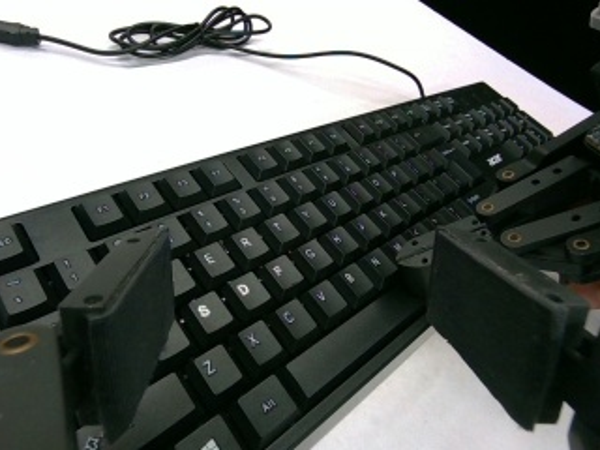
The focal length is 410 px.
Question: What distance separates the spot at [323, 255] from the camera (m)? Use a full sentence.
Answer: The estimated depth of the spot at [323, 255] from the camera is 0.186 m.

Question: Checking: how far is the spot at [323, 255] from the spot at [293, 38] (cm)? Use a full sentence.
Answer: Going straight from the spot at [323, 255] to the spot at [293, 38] covers 25.9 cm.

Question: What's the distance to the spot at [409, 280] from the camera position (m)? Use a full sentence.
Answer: The distance between the lens and the spot at [409, 280] is 0.190 m.

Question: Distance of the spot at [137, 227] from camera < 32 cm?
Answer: Yep.

